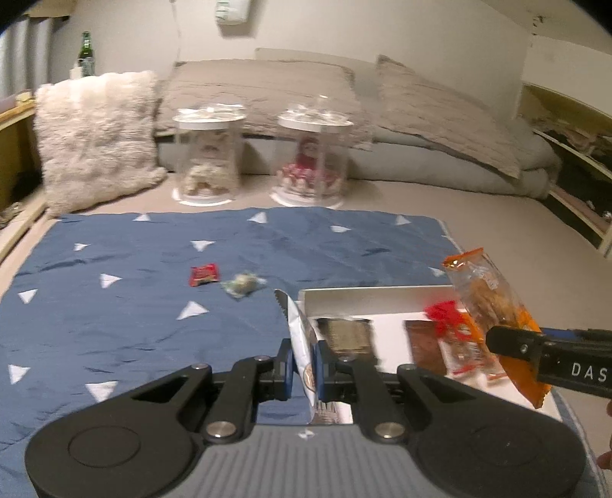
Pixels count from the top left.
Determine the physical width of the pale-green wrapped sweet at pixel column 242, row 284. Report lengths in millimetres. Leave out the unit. 36
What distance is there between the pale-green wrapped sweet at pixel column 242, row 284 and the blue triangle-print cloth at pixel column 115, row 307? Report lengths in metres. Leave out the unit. 0.209
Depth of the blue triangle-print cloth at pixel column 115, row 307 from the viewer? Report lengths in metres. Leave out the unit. 0.367
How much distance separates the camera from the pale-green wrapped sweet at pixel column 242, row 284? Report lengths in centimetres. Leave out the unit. 42.4
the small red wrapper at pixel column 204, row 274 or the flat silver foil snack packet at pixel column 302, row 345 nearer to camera flat silver foil snack packet
